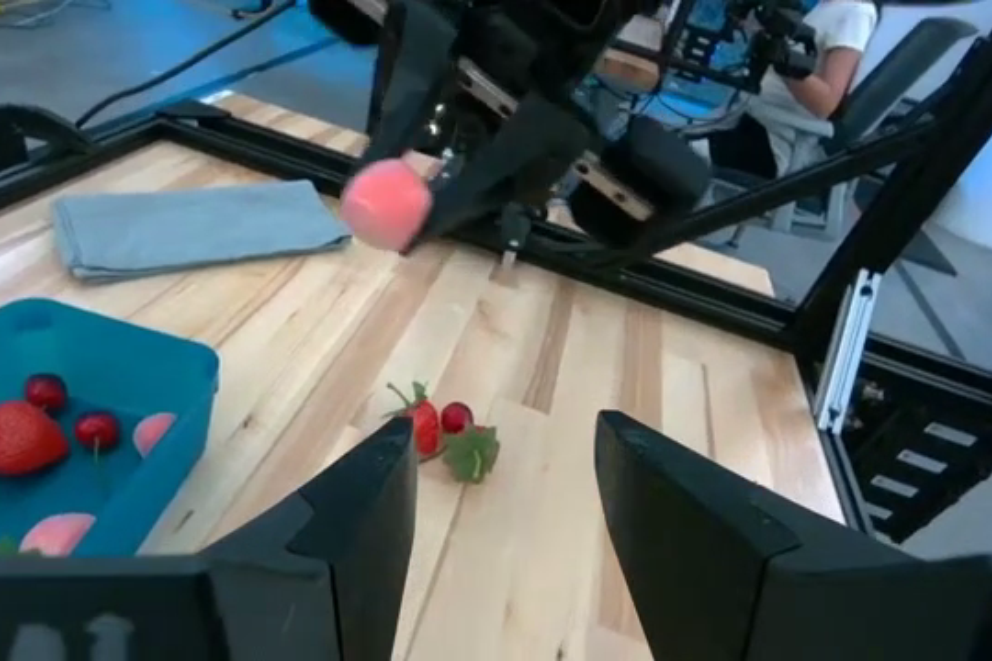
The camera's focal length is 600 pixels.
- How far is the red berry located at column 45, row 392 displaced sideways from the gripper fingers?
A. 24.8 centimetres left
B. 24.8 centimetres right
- A
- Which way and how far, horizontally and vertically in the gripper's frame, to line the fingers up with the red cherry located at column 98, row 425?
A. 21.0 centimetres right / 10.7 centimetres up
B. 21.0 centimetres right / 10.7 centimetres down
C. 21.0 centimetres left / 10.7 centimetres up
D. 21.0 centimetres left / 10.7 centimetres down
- D
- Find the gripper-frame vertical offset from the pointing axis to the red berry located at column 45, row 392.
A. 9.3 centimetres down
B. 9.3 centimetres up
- A
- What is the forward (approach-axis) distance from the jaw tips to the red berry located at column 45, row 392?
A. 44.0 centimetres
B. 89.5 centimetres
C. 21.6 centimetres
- C
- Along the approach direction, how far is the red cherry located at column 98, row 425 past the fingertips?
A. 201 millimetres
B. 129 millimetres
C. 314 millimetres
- A
